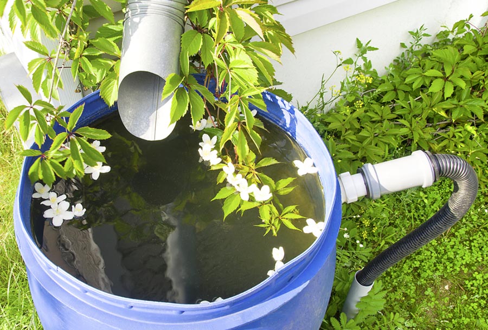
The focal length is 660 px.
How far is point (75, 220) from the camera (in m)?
1.312
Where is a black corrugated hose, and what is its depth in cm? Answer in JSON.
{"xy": [435, 222], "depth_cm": 142.7}
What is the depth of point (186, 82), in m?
1.260
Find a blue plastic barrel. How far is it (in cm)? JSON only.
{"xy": [233, 312], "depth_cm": 112.1}
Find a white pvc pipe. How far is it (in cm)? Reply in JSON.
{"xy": [387, 177], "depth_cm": 140.8}
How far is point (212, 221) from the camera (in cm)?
133.7
